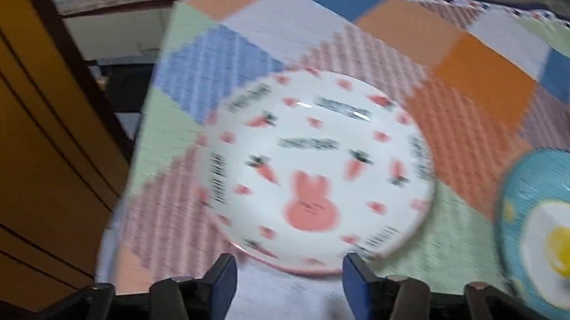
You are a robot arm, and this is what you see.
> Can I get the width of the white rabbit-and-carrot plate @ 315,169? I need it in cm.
20 centimeters
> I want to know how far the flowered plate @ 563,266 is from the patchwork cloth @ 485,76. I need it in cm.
25 centimeters
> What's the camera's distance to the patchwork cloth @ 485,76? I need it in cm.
41 centimeters
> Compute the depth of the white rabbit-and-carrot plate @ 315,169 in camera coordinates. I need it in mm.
330 millimeters
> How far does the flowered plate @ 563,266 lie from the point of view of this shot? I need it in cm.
26 centimeters
